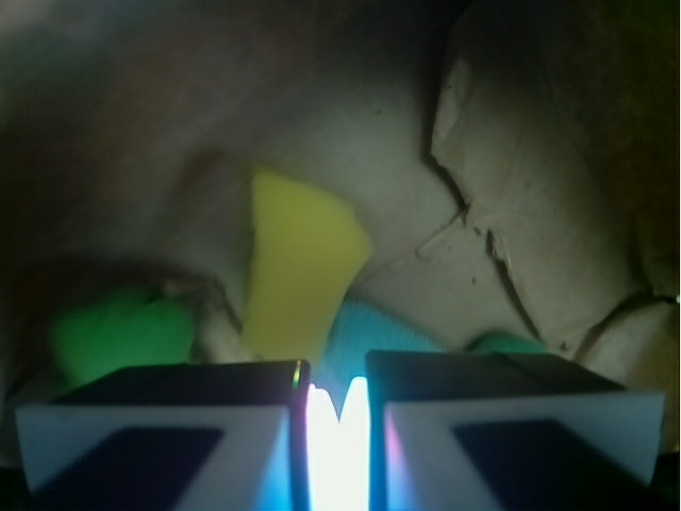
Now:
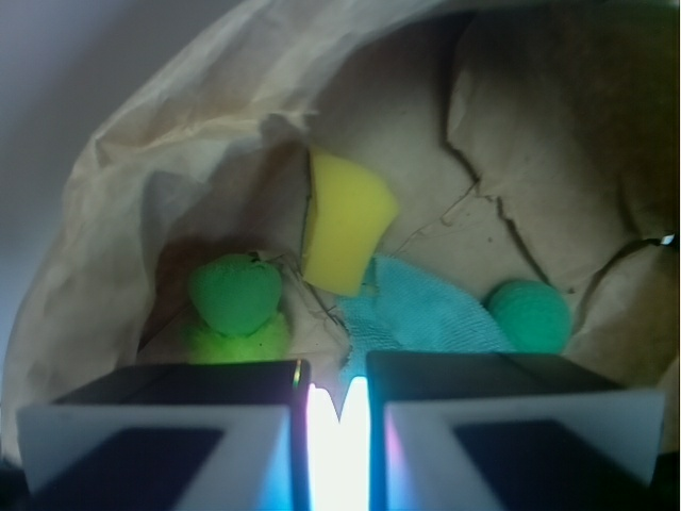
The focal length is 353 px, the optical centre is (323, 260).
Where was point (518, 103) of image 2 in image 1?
[524, 115]
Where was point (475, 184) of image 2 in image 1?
[461, 212]
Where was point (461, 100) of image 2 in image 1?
[453, 102]
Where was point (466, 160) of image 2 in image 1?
[453, 180]
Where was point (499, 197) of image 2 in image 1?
[490, 230]
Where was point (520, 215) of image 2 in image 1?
[514, 255]
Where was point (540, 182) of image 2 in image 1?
[540, 215]
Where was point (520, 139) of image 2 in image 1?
[522, 161]
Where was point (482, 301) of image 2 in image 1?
hidden
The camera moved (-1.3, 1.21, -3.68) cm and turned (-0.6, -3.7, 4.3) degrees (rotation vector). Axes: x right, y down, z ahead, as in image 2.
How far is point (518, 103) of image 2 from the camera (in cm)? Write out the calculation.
Same point in image 1: (524, 115)
Lens distortion: too large to triangulate
Depth ~ 15.0 cm
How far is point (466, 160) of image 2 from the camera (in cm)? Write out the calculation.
Same point in image 1: (453, 180)
Lens distortion: small
With the camera's turn undone = (453, 180) rotated by (0.6, 3.7, -4.3) degrees = (473, 163)
Disparity in x = 473 - 466 = 7 px, too small to triangulate
Depth ~ 15.7 cm
